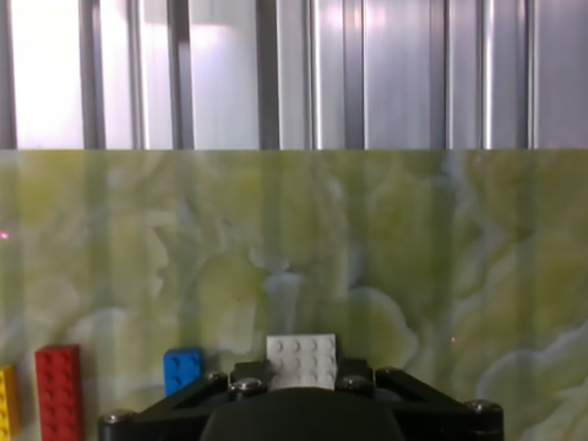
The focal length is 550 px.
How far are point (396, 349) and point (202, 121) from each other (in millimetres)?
141

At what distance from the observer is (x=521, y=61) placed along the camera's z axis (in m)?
0.257

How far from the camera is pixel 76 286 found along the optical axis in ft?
0.856

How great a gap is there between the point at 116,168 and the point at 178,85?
4.8 centimetres

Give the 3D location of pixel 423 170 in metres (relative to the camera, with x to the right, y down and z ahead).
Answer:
(0.061, -0.023, 0.258)

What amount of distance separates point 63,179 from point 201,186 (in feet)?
0.206

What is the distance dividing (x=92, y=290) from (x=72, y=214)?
36 millimetres

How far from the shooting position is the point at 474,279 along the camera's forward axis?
0.262 metres

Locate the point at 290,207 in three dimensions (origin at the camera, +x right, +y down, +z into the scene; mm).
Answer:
(-1, -6, 259)

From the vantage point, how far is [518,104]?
258mm

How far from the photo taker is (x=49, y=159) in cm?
25.7

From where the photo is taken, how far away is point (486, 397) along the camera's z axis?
26.6 centimetres

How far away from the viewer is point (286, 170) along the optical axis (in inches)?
10.16

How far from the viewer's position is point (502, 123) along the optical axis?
258 mm

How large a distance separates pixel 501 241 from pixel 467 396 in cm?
7.6

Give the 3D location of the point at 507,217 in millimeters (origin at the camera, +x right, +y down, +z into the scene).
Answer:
(101, -1, 260)

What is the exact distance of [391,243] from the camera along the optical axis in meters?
0.260

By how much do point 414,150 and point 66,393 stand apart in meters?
0.193
